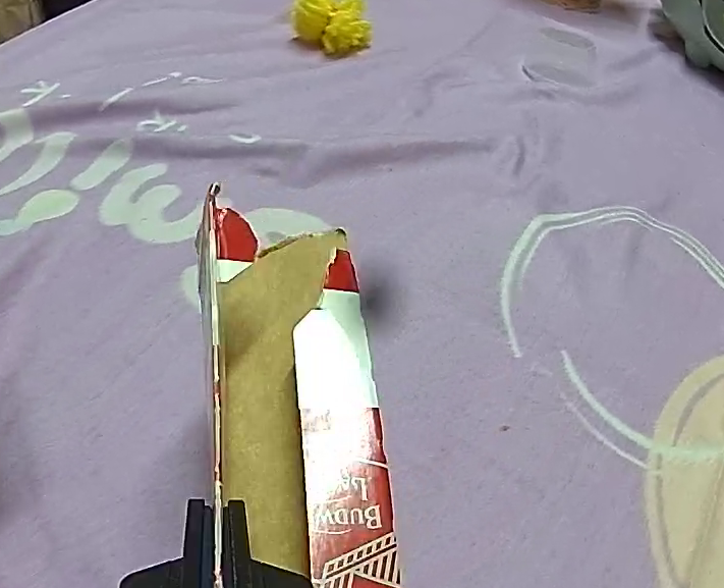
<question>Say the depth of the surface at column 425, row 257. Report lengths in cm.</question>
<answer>27.0</answer>
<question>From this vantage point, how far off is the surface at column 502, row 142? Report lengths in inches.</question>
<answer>13.5</answer>
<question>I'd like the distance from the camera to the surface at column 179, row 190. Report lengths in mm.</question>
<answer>288</answer>
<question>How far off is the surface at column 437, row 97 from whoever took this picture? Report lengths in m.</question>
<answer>0.371</answer>
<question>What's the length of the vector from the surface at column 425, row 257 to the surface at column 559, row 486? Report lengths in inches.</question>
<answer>4.5</answer>
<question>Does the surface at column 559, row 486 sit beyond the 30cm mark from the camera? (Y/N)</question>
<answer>N</answer>
